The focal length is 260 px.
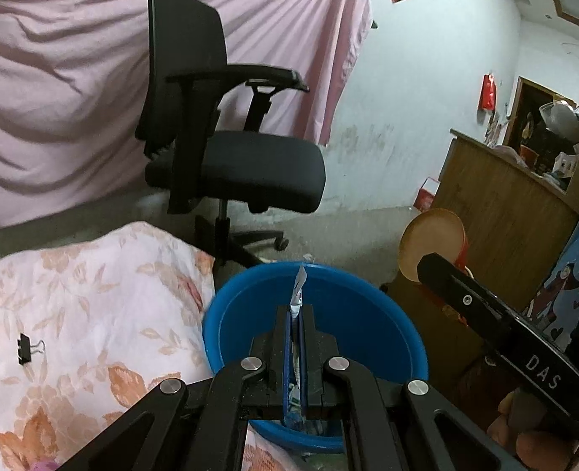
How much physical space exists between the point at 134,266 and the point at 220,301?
105 millimetres

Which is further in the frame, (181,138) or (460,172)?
(460,172)

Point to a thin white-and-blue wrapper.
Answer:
(296, 299)

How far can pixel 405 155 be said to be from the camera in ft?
5.26

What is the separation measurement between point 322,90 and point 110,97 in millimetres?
803

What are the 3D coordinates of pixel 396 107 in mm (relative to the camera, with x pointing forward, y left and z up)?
(1329, -641, 774)

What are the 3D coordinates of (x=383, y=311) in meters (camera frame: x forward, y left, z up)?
(0.343, -0.135, -0.108)

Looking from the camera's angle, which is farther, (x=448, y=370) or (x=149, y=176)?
(x=448, y=370)

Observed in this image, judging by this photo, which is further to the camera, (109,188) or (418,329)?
(109,188)

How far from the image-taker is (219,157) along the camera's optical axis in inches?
20.79

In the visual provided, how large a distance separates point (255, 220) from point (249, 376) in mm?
1207

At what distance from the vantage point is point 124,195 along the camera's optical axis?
0.87 meters

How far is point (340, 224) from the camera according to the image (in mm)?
1490

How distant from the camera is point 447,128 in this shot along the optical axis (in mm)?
1682

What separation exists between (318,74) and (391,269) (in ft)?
3.25

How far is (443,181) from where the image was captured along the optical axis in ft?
1.96

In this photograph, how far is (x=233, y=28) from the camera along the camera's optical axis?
70.2 cm

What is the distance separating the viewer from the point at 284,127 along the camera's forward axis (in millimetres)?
1050

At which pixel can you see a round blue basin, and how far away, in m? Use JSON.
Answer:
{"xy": [373, 299], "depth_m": 0.358}
